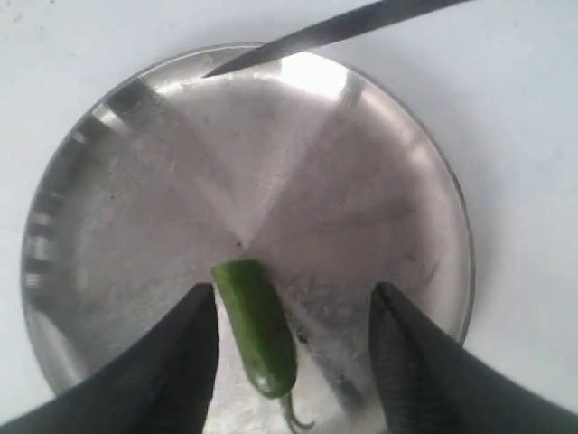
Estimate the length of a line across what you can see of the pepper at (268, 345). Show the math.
Actual span: about 3.2 cm
Edges: (240, 355), (293, 337)
Span in the image = sqrt((293 - 240)^2 + (355 - 337)^2) = 56 px
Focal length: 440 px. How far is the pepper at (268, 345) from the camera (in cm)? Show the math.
Depth = focal length * actual span / span in the image = 440 * 3.2 / 56 = 25.1 cm
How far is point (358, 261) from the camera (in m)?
0.258
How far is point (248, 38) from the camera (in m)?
0.303
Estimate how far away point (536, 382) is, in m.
0.234
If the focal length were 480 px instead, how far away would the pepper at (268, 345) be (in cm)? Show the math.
Depth = focal length * actual span / span in the image = 480 * 3.2 / 56 = 27.4 cm
